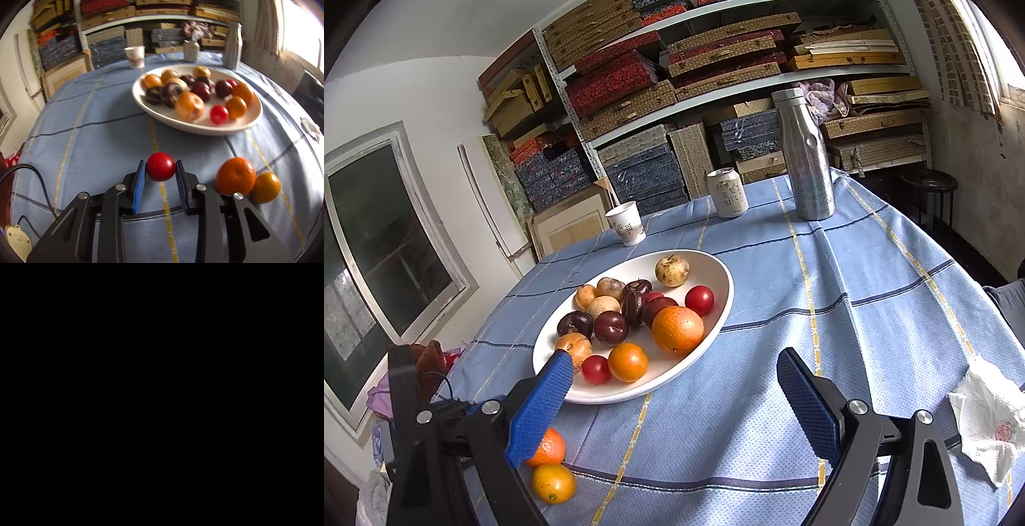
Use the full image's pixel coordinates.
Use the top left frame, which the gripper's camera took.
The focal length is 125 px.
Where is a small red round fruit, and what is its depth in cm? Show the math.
Pixel: (161, 166)
Edges: (160, 152), (160, 182)
Apparent size = 182 - 152 = 30 px
True size ~ 2.9 cm
Distance = focal length * true size / apparent size = 125 * 2.9 / 30 = 12.1 cm
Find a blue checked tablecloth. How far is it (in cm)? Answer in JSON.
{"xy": [90, 142], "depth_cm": 18.4}
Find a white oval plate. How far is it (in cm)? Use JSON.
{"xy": [203, 129], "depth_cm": 13.6}
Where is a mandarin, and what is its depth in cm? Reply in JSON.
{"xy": [235, 175], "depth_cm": 9.7}
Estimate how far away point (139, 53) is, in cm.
38.1
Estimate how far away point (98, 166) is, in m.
0.153
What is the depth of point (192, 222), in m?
0.100
